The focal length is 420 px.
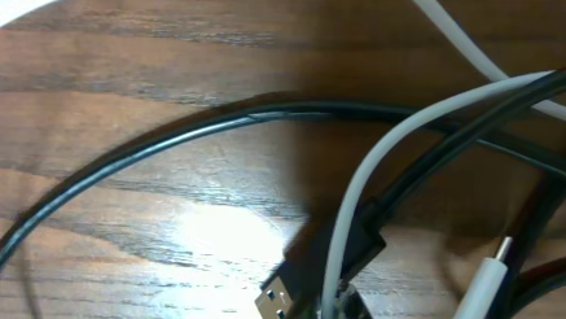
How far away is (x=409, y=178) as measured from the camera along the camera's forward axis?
0.100 m

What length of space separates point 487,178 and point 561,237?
26 mm

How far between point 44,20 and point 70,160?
3.6 cm

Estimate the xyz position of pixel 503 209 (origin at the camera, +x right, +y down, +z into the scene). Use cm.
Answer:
(5.6, 1.3, 10.2)

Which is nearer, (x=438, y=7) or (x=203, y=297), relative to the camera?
(x=438, y=7)

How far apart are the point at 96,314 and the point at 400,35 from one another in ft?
0.383

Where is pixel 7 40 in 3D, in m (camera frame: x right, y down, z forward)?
(-0.069, -0.030, 0.113)

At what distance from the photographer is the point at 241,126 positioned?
4.22 inches

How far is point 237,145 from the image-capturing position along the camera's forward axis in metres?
0.109

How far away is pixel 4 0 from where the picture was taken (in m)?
0.110

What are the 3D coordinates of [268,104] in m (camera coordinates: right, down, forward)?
(-0.003, -0.014, 0.106)

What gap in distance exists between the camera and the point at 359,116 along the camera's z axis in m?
0.101

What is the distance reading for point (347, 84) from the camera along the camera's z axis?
10.2 centimetres

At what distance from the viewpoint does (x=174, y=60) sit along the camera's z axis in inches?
4.21

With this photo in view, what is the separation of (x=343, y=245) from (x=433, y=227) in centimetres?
2.9

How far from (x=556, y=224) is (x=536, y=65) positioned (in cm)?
4.1

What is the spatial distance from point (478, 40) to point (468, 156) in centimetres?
2.7

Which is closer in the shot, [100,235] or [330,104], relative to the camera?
[330,104]

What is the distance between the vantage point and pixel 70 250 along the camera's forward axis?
12.5 centimetres

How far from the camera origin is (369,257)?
0.100 meters
